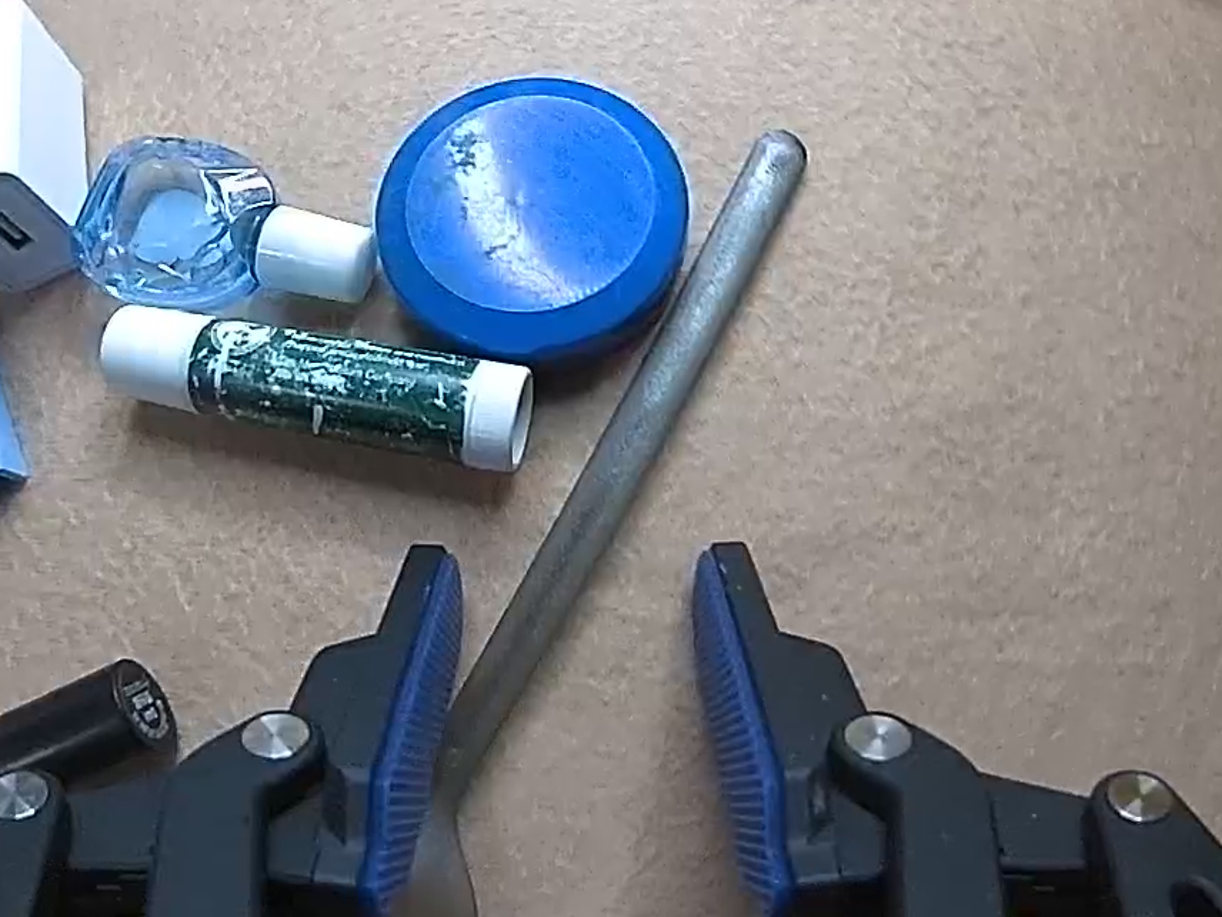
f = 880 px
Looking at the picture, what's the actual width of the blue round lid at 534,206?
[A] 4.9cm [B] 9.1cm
A

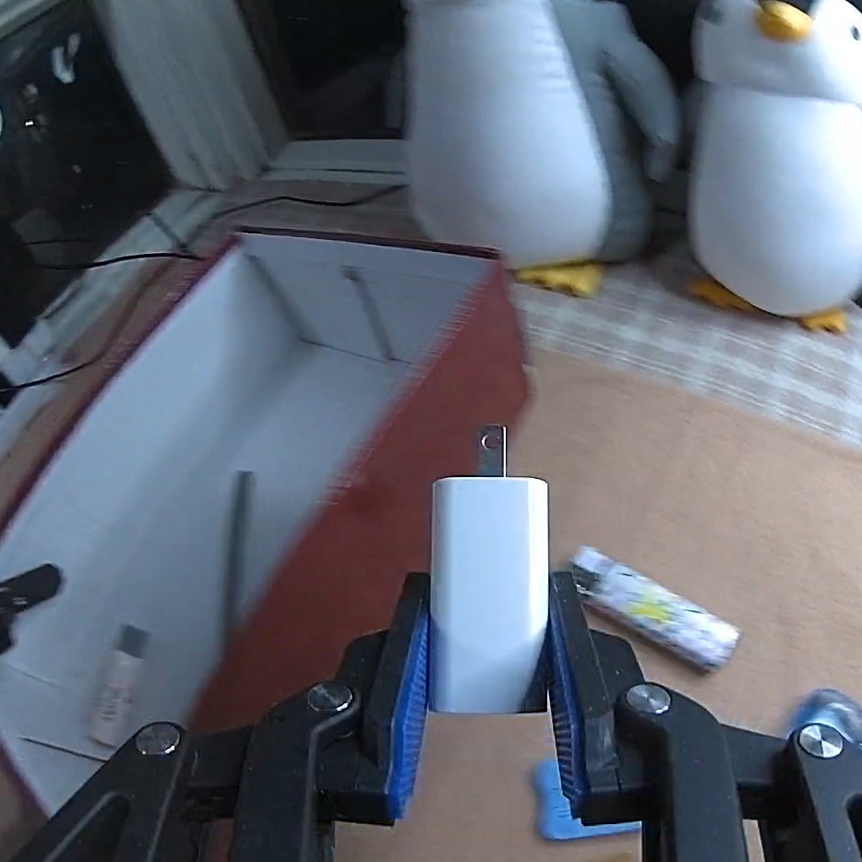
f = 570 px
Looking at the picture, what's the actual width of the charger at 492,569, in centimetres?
2.3cm

